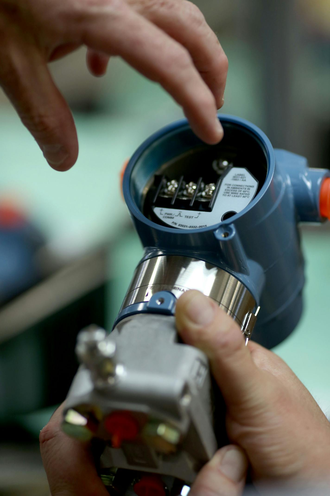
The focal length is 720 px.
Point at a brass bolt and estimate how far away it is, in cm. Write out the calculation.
Location: (76, 426)
Edge pixels: (65, 413), (89, 440)
Span in pixels = sqrt((89 - 65)^2 + (440 - 413)^2) = 36 px
True span: about 1.8 cm
Distance from the camera = focal length * true span / span in pixels = 720 * 1.8 / 36 = 36.0 cm
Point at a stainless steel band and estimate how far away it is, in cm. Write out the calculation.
Location: (191, 278)
Edge pixels: (135, 272), (254, 299)
Span in pixels = sqrt((254 - 135)^2 + (299 - 272)^2) = 122 px
True span: about 7.0 cm
Distance from the camera = focal length * true span / span in pixels = 720 * 7.0 / 122 = 41.3 cm
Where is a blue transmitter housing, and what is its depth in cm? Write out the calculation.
Location: (238, 234)
Edge pixels: (154, 135), (301, 311)
Span in pixels = sqrt((301 - 154)^2 + (311 - 135)^2) = 229 px
True span: about 14.3 cm
Distance from the camera = focal length * true span / span in pixels = 720 * 14.3 / 229 = 45.0 cm
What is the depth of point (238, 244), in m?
0.413
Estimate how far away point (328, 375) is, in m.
0.539
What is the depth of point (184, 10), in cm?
39.0
